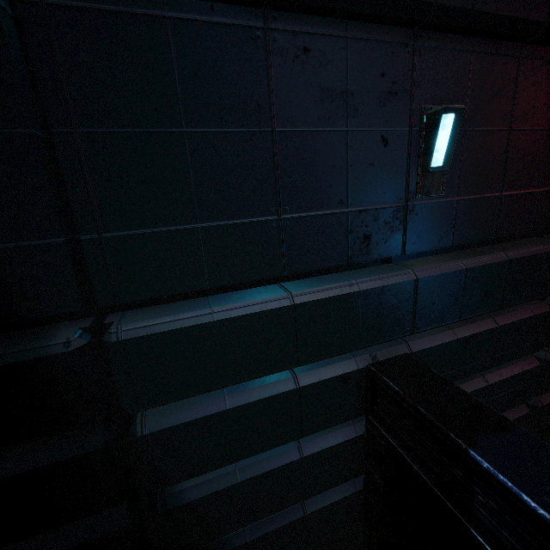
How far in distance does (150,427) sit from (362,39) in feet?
13.1

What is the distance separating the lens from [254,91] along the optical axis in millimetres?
2277

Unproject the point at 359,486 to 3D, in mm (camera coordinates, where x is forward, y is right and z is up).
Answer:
(3672, 1130, -2828)

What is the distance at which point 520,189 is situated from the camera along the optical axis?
360 centimetres

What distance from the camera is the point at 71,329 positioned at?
2250 millimetres

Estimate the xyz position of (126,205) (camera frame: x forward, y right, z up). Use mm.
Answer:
(2172, -1171, 546)

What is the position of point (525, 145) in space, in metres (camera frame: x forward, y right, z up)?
(3.44, 3.13, 1.62)

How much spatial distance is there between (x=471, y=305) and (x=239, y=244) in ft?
10.0

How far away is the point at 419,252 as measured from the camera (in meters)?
3.57

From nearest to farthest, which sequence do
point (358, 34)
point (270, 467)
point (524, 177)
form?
1. point (358, 34)
2. point (270, 467)
3. point (524, 177)

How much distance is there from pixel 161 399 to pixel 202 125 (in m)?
2.34

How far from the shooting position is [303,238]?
2.74 m

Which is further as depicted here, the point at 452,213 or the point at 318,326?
the point at 452,213

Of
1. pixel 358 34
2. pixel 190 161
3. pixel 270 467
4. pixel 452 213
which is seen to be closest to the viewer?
pixel 190 161

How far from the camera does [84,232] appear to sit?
2121mm

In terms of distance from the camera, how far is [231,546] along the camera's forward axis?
124 inches

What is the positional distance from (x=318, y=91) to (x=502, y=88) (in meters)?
2.33

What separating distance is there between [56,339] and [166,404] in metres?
1.06

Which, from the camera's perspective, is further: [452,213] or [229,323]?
[452,213]

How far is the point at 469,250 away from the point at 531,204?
1027mm

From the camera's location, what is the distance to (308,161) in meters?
2.57

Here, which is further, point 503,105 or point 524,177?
point 524,177

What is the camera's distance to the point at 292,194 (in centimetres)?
260
